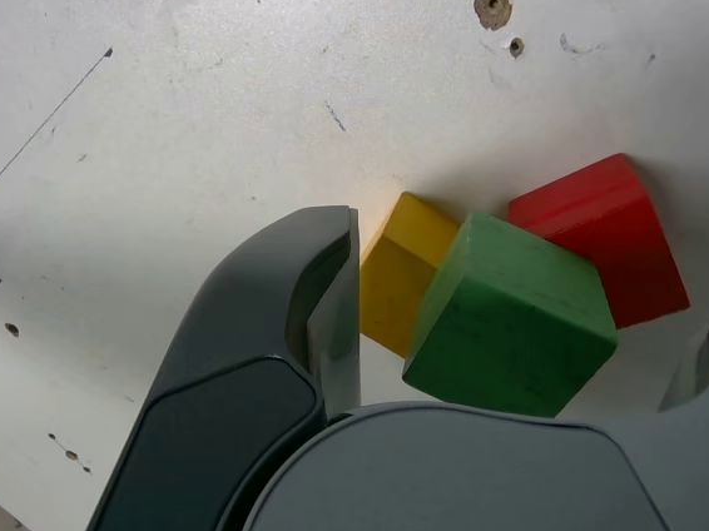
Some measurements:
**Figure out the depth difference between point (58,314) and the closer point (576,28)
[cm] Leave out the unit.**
13.1

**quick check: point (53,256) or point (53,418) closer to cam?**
point (53,256)

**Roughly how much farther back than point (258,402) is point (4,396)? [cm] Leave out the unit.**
27.3

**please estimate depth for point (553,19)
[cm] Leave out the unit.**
14.9

